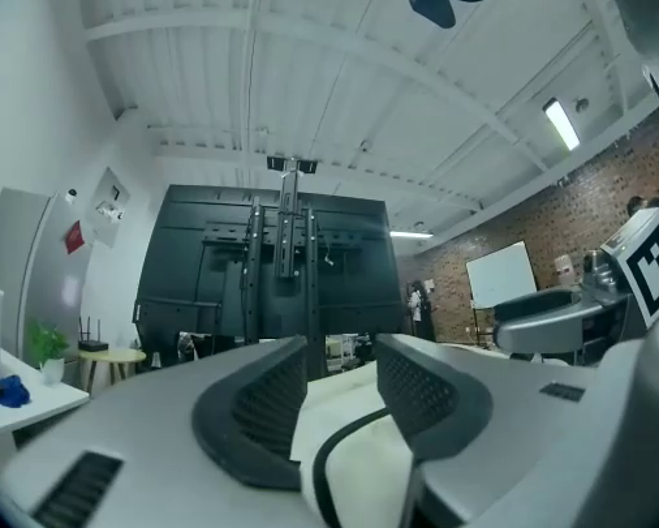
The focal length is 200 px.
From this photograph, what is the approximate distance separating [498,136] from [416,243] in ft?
13.660

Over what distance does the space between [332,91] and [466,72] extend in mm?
1609

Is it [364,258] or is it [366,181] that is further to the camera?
[366,181]

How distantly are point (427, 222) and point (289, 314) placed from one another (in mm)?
5301

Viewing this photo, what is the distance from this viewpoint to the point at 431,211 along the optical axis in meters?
4.646

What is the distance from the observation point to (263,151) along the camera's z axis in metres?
2.625

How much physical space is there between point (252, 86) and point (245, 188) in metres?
1.624

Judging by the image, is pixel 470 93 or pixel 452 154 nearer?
pixel 470 93

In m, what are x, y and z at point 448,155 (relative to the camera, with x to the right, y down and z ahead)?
(2.039, -1.818, 2.713)

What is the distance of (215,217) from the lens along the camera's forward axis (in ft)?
3.173

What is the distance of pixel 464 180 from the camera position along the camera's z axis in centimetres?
334.2

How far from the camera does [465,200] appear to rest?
13.134ft

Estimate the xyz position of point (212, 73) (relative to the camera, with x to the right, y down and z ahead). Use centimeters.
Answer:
(-130.4, -196.4, 137.3)

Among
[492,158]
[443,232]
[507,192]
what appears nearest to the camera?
[492,158]

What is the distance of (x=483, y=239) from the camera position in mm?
4108

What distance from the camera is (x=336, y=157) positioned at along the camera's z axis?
2.829 m

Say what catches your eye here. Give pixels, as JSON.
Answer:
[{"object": "bag", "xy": [369, 481]}]

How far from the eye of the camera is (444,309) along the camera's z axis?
516.3 cm
